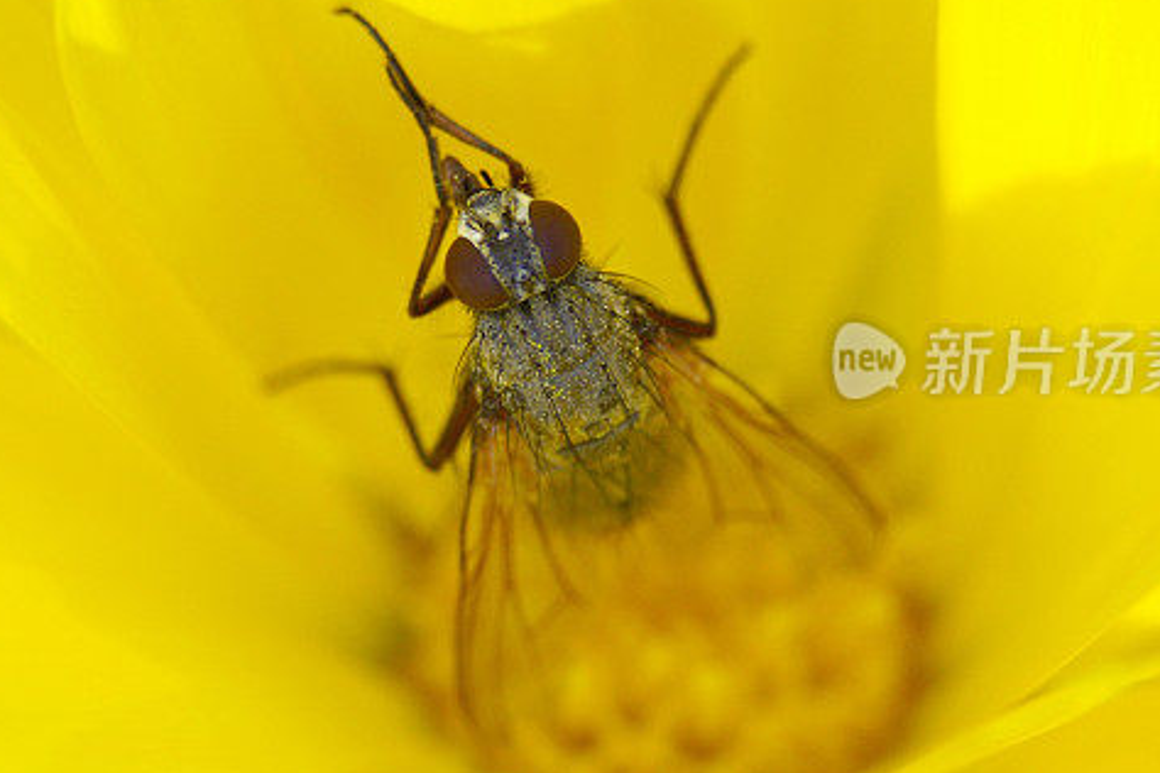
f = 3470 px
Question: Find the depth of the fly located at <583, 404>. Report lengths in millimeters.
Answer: Approx. 66 mm

